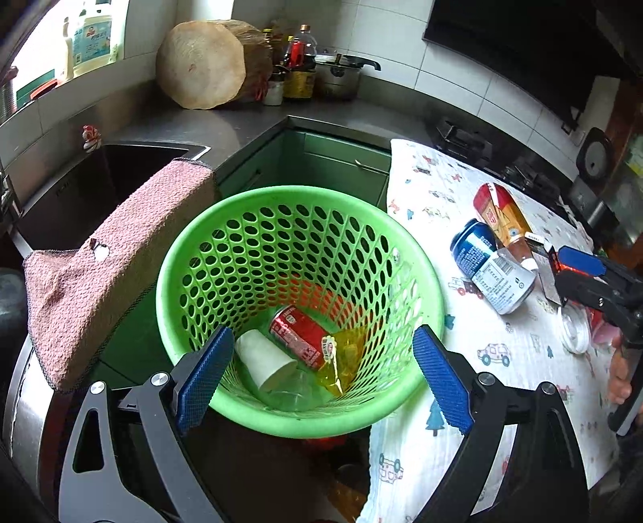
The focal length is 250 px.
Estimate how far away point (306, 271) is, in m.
0.385
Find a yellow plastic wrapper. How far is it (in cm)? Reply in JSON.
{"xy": [345, 359], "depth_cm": 33.2}
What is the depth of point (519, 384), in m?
0.177
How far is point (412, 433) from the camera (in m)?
0.152
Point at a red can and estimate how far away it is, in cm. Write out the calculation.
Pixel: (299, 336)
Edges: (290, 349), (316, 322)
Size in the image = √((316 - 290)² + (349 - 322)²) = 37 px
True size ≈ 5.8 cm
Distance from the camera = focal length × true size / size in the image = 250 × 5.8 / 37 = 39.2 cm
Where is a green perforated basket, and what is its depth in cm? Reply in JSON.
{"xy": [281, 201], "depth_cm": 30.0}
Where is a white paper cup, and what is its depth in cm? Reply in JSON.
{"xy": [266, 359], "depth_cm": 32.8}
